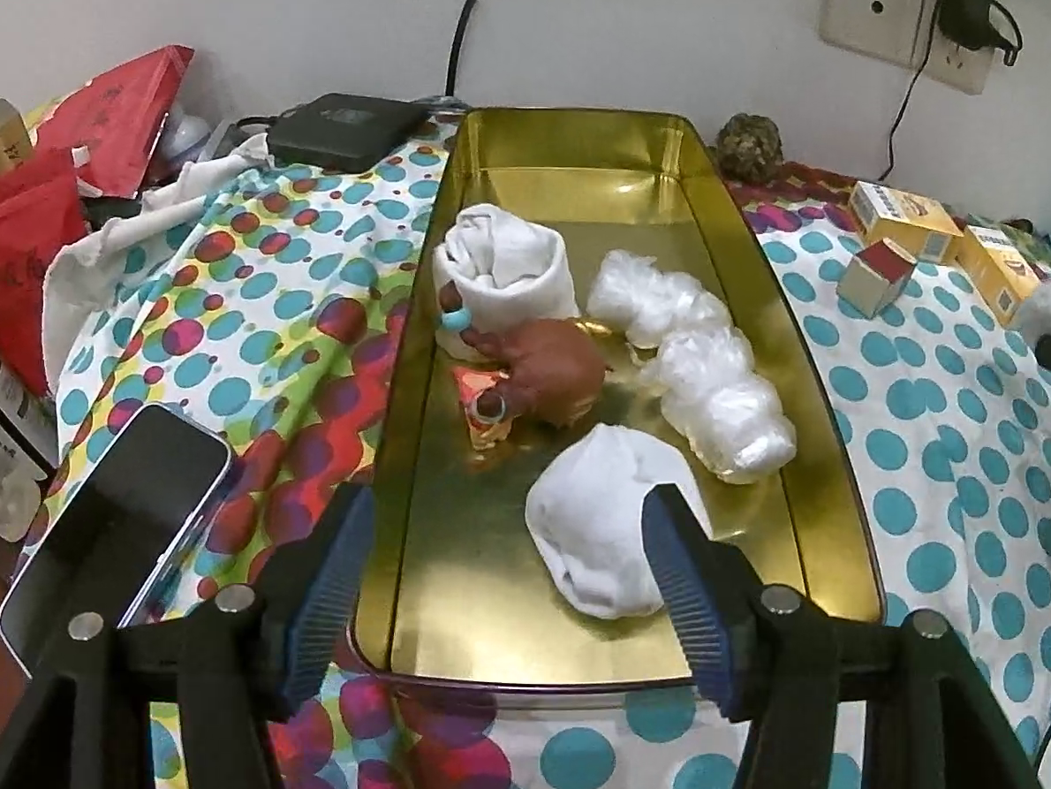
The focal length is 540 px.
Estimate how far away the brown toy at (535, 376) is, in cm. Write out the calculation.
Real span ≈ 3.9 cm
Opposite edges: (529, 320), (540, 418)
Span in pixels = √((540 − 529)² + (418 − 320)²) = 99 px
Depth = focal length × real span ÷ span in pixels = 540 × 3.9 ÷ 99 = 21.3 cm
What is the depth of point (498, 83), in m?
0.428
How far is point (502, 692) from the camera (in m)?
0.112
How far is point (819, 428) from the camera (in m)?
0.170
